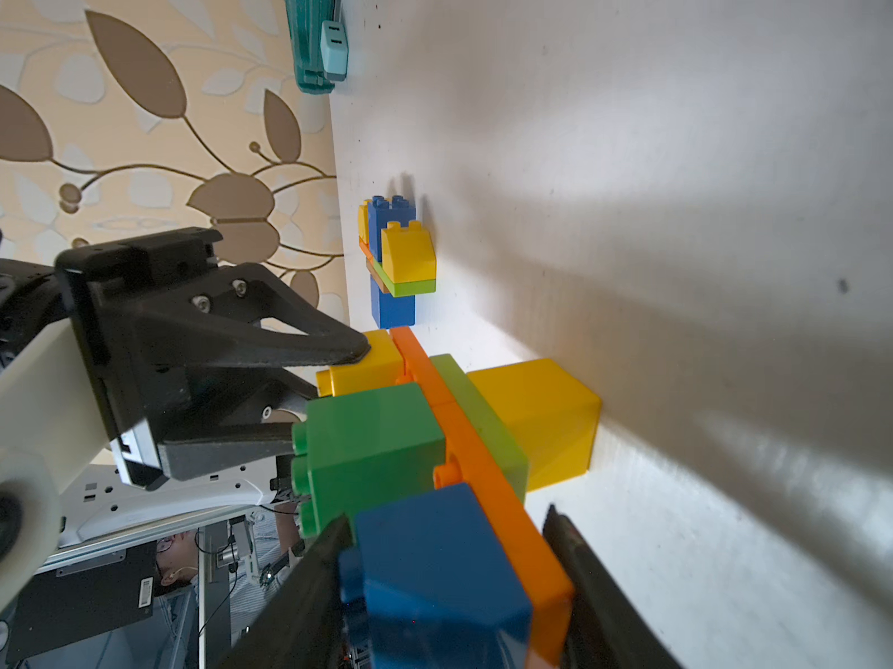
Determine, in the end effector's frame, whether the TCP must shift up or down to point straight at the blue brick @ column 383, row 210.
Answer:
Up.
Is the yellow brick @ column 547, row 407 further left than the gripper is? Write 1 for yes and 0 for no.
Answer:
0
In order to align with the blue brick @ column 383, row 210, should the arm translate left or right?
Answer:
Left.
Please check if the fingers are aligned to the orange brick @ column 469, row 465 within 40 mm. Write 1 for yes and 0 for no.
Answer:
1
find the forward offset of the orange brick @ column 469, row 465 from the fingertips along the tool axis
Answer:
8 mm.
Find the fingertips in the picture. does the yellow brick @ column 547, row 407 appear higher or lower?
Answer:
Higher.
